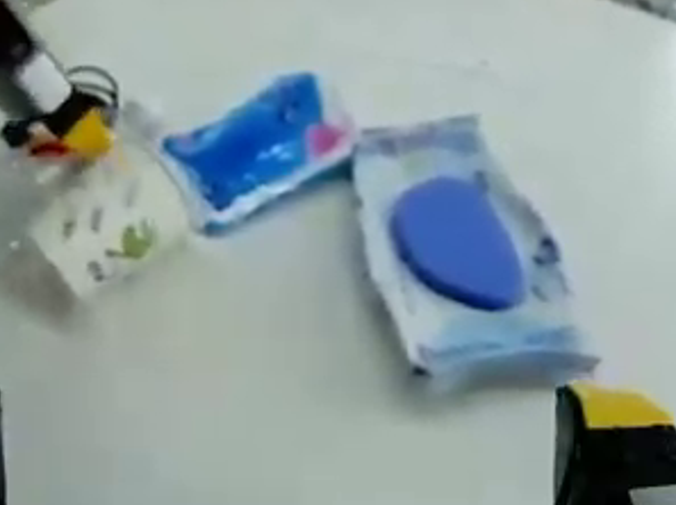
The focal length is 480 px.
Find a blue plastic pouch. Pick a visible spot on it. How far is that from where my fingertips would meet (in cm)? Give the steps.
Where the fingertips would meet: at (314, 381), depth ≈ 12.8 cm
Blue plastic pouch: at (281, 142), depth ≈ 34.3 cm
Ahead = object depth - fingertip depth = 34.3 - 12.8 = 21.5 cm
Right of the fingertips ≈ -0.6 cm
Down from the fingertips ≈ -8.6 cm
Total distance = sqrt(ahead^2 + right^2 + down^2) = sqrt(21.5^2 + (-0.6)^2 + (-8.6)^2) = 23.2 cm
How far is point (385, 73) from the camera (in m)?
0.47
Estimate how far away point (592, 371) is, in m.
0.20
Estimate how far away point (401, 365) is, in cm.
22.2
